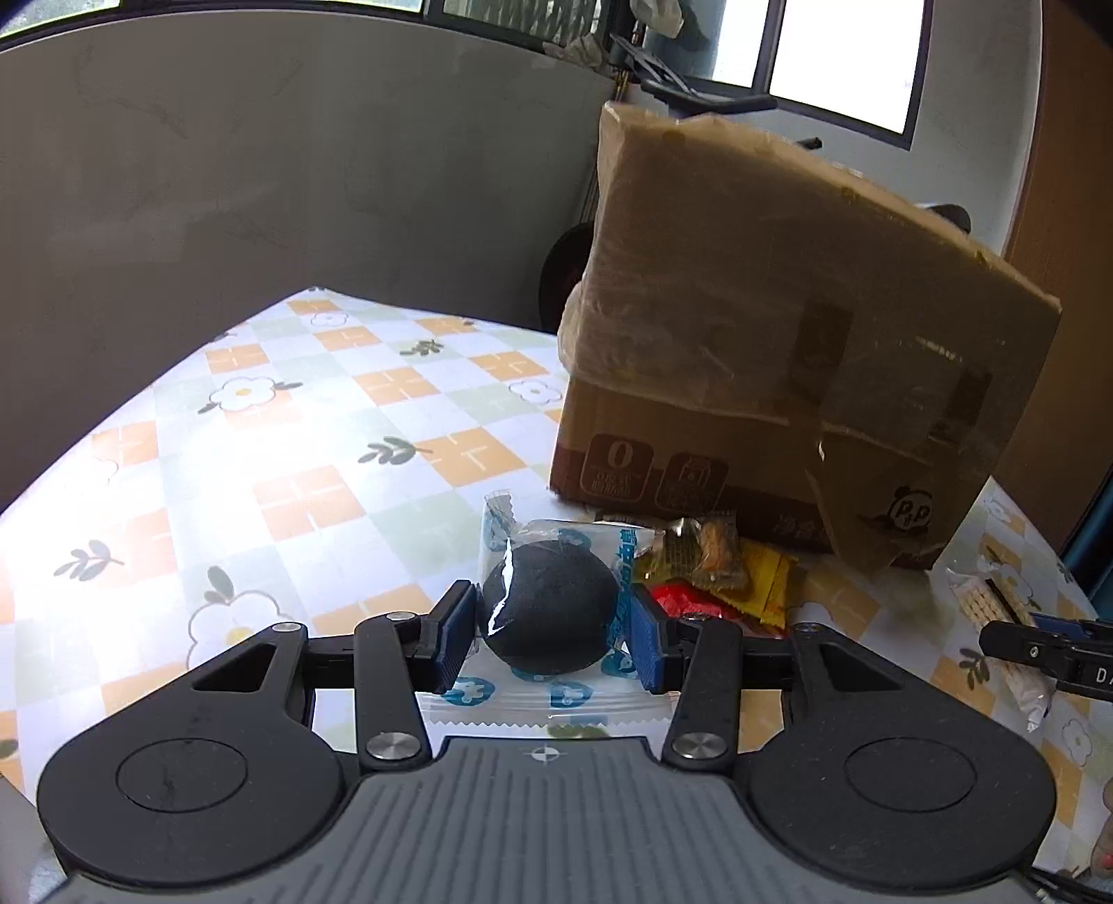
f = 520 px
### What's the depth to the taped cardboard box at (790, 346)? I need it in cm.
approx. 23.0 centimeters

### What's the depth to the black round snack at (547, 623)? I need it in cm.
approx. 12.4 centimeters

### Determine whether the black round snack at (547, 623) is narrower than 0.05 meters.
yes

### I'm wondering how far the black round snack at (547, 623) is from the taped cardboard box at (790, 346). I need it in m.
approx. 0.186 meters

